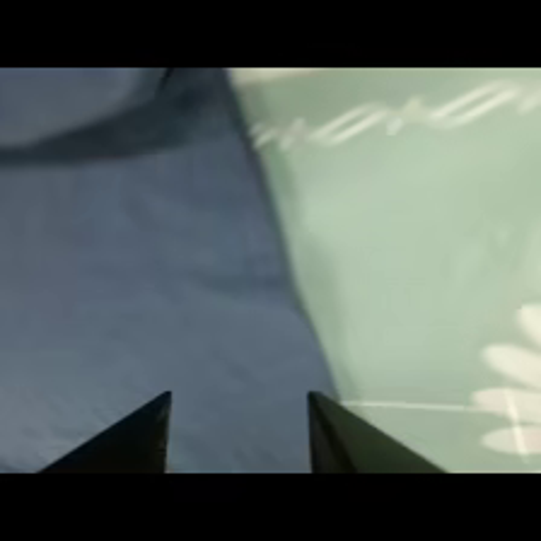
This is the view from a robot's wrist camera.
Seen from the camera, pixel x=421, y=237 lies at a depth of 0.190 m.
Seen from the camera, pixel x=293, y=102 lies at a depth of 0.182 m.
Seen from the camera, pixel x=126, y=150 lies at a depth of 0.216 m.
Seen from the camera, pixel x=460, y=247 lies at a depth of 0.186 m.
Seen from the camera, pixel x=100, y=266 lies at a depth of 0.258 m.
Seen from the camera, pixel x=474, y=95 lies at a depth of 0.160 m.
